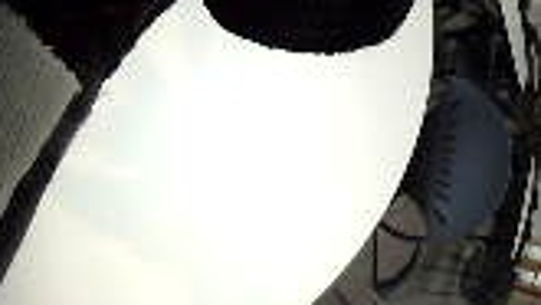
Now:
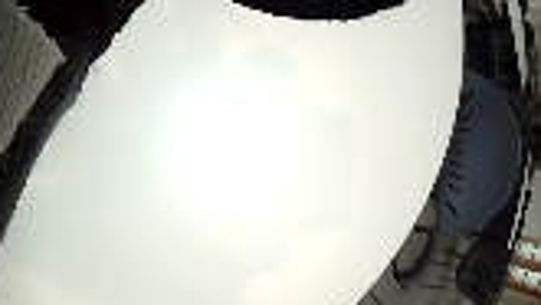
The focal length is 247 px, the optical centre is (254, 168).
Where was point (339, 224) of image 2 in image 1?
[245, 252]
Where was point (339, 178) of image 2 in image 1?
[237, 212]
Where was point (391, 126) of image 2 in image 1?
[305, 157]
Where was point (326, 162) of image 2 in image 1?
[219, 199]
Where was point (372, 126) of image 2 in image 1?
[276, 160]
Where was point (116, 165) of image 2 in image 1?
[41, 207]
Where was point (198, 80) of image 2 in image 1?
[92, 141]
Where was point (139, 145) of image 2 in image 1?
[55, 193]
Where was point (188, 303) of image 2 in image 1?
out of view
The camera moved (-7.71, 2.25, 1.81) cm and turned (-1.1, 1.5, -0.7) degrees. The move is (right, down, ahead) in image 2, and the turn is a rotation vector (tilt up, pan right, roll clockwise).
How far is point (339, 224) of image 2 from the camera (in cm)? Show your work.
Match in image 1: (245, 252)
Lens distortion: small
With the camera's turn undone = (245, 252) rotated by (1.1, -1.5, 0.7) degrees = (238, 247)
Shift in x = 238 - 339 = -101 px
Pixels from centre = 238 - 254 = -16 px
Depth = (focal length * move right - pixels from centre * move ahead) / shift = (247 * (-7.71) - (-16) * 1.81) / (-101) = (-1904.37 - (-28.96)) / (-101) = -1875.41 / (-101) = 18.6 cm
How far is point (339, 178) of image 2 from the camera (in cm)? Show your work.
Match in image 1: (237, 212)
Lens distortion: small
With the camera's turn undone = (237, 212) rotated by (1.1, -1.5, 0.7) degrees = (230, 207)
Shift in x = 230 - 339 = -109 px
Pixels from centre = 230 - 254 = -24 px
Depth = (focal length * move right - pixels from centre * move ahead) / shift = (247 * (-7.71) - (-24) * 1.81) / (-109) = (-1904.37 - (-43.44)) / (-109) = -1860.93 / (-109) = 17.1 cm
